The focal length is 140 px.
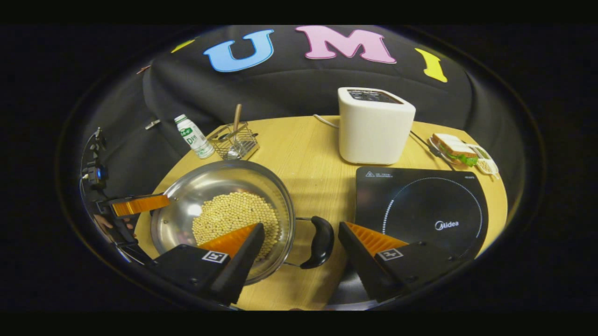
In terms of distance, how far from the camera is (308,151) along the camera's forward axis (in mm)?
349

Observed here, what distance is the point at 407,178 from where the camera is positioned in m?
0.182

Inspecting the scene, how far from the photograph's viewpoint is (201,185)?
0.704 ft

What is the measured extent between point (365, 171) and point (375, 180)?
1.04 inches

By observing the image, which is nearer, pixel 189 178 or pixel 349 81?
pixel 189 178

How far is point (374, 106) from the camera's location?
6.48 inches

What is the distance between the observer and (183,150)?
27.91 inches

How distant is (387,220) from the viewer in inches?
5.74

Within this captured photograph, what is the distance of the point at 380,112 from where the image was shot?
0.167 meters

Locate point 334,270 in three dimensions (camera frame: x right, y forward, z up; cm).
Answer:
(4.7, 14.3, -13.9)

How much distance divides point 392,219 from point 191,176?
1.080ft

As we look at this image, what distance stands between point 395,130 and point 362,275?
0.244 metres

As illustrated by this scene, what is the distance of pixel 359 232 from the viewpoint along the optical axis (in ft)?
0.380

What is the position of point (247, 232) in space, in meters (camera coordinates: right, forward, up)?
(-0.051, 0.123, -0.059)

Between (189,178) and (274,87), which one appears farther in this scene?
(274,87)

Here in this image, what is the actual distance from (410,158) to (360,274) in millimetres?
329

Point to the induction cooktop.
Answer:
(420, 210)

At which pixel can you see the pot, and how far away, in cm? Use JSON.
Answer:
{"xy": [224, 210], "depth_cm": 20.4}

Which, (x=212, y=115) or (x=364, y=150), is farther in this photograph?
(x=212, y=115)
